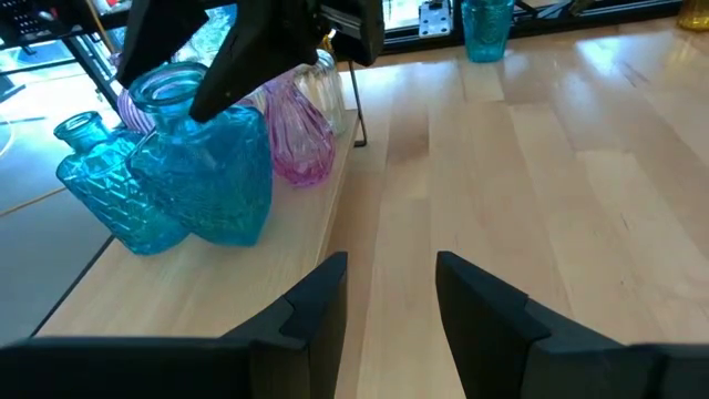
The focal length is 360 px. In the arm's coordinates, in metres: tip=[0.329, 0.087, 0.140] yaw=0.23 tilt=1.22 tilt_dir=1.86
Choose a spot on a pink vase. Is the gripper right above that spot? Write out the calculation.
Pink vase: at (299, 140)
Where the gripper would land: below the image
Gap right in the image ≈ -0.066 m
Gap up in the image ≈ 0.179 m
Image right, in the arm's axes = (cos(yaw), sin(yaw)) = (cos(0.23), sin(0.23)) = (0.974, 0.228)
Image up, in the arm's axes = (-sin(yaw), cos(yaw)) = (-0.228, 0.974)
Move = gap right * image right + gap up * image up = -0.066 * (0.974, 0.228) + 0.179 * (-0.228, 0.974) = (-0.105, 0.159) m
Target = tip + move = (0.329, 0.087) + (-0.105, 0.159) = (0.224, 0.246) m
Length of the move = sqrt((-0.105)^2 + 0.159^2) = 0.191 m
Lined up (within 0.02 m)? 0.191 >= 0.02, so no
